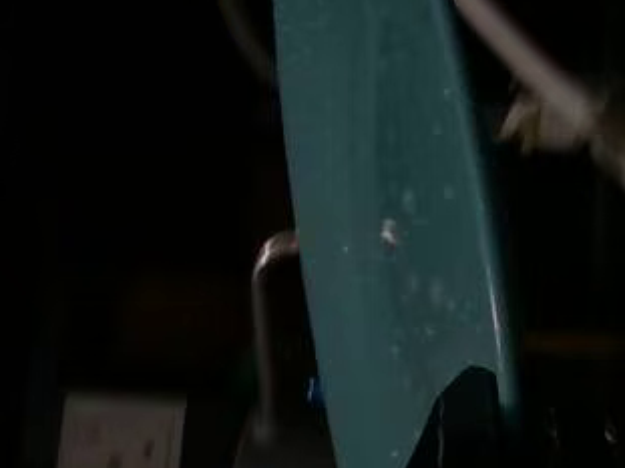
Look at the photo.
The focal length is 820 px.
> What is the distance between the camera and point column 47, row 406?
The camera is separated from point column 47, row 406 by 573 mm.
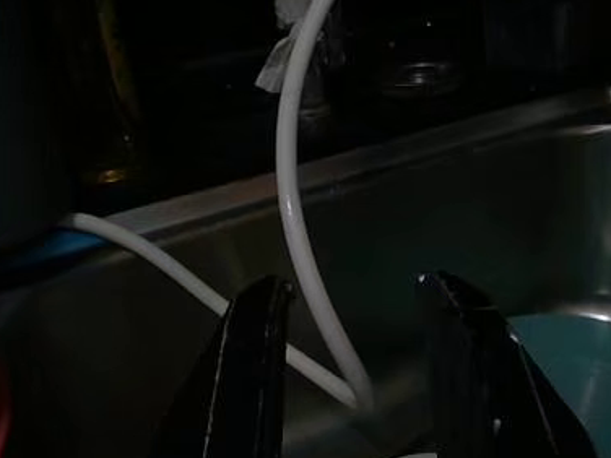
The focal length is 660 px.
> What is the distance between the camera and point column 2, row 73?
The camera is separated from point column 2, row 73 by 353 mm.
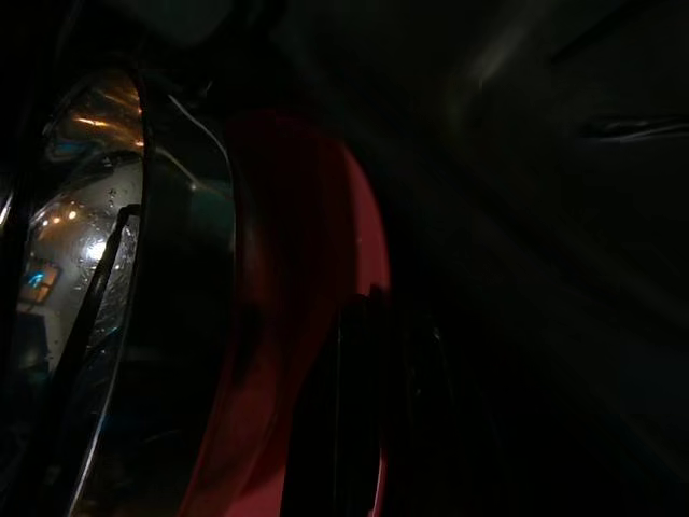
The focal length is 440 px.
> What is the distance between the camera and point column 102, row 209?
The camera is separated from point column 102, row 209 by 192 mm.
